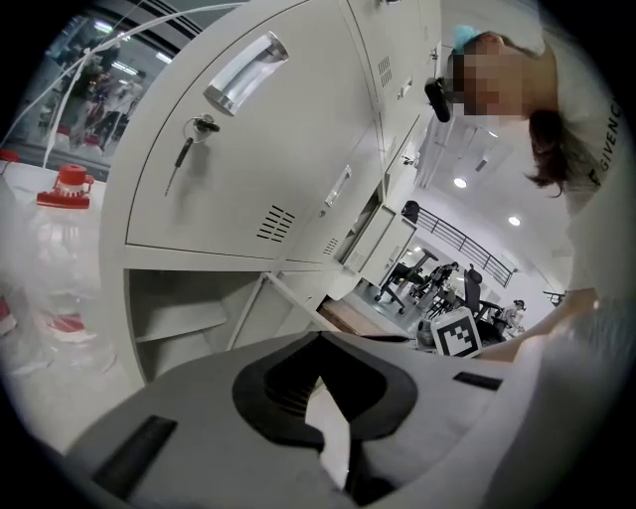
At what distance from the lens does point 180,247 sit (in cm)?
14.6

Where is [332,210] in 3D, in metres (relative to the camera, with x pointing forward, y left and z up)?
(0.397, -0.035, 0.122)

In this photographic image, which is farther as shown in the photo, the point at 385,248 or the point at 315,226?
the point at 385,248

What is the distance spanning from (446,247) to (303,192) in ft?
24.241

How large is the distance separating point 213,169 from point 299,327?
30.7 centimetres

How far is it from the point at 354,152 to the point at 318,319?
0.387 metres

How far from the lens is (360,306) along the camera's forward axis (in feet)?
3.927

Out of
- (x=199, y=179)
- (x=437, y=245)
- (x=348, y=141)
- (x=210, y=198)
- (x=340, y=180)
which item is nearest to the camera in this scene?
(x=199, y=179)

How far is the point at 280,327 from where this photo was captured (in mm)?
316

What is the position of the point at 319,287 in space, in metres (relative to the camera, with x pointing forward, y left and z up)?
(0.709, 0.001, -0.157)

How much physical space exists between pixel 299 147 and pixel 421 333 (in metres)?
0.357

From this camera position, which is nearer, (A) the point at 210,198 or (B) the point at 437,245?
(A) the point at 210,198

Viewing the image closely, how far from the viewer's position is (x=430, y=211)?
550.9 cm

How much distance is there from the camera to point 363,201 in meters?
0.534

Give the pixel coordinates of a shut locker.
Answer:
(189,138)

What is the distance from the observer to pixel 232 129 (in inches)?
4.78

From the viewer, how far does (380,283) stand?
2.731 feet

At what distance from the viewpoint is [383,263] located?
0.823m
